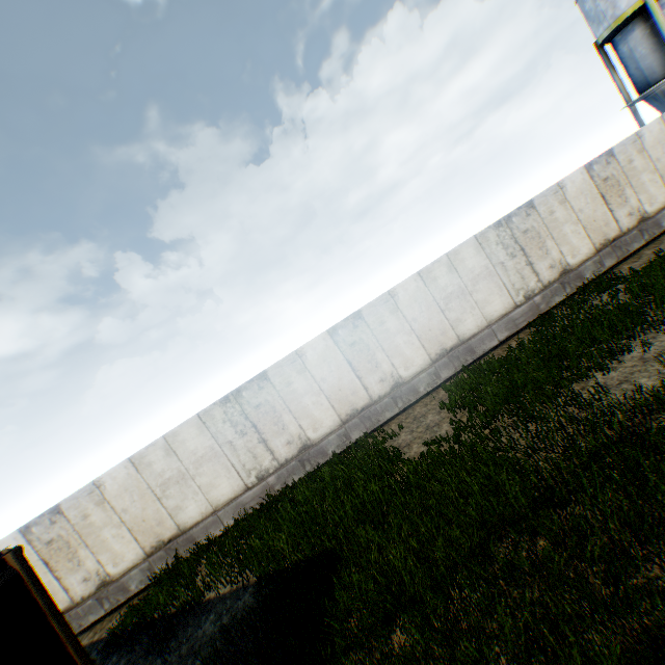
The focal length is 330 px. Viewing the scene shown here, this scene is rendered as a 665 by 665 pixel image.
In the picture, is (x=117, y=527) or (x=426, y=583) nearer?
(x=426, y=583)

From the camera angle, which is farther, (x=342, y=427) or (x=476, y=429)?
(x=342, y=427)

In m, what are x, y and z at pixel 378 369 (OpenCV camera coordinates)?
(1.55, 1.24, 11.18)

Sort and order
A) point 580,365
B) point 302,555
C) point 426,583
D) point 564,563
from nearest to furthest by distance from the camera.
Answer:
point 564,563
point 426,583
point 302,555
point 580,365

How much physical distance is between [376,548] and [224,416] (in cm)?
644

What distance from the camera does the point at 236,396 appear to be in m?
10.7

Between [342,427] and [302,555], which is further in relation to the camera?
[342,427]

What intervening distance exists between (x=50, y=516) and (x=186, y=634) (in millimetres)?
6080

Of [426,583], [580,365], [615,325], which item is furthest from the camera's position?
[615,325]

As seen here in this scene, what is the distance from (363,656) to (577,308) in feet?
34.1

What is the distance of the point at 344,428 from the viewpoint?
434 inches

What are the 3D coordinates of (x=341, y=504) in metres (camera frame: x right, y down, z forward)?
(0.21, 4.00, 7.73)

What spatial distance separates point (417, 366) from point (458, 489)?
17.8 ft

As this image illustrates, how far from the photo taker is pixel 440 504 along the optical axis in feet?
19.5

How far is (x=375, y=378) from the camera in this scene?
36.7 feet

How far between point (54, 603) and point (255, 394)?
8.17 meters

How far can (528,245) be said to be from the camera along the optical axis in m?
11.8

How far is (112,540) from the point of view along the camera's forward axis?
1027 centimetres

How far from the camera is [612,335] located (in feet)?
25.5

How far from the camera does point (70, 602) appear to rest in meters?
10.1

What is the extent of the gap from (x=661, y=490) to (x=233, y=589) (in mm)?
8468

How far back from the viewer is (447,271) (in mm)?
11430

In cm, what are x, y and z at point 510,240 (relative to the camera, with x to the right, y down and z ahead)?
(626, -323, 1168)
